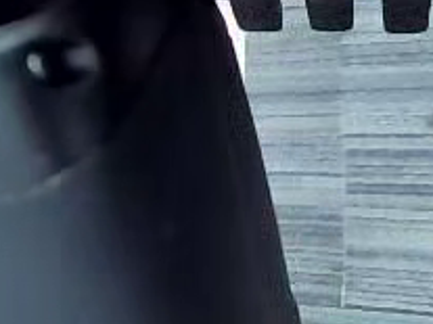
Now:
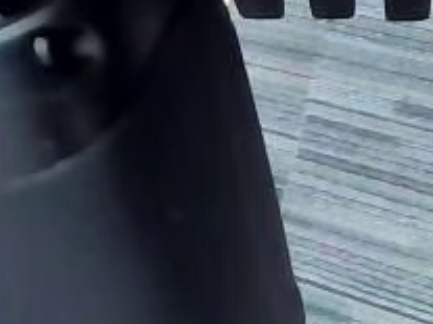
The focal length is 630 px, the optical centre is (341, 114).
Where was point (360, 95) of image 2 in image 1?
[393, 118]
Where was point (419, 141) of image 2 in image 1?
out of view
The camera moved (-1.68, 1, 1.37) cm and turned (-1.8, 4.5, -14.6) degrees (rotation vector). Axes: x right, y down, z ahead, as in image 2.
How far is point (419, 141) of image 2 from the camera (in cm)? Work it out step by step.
Match in image 1: out of view, so can't triangulate
Depth ≈ 61.0 cm
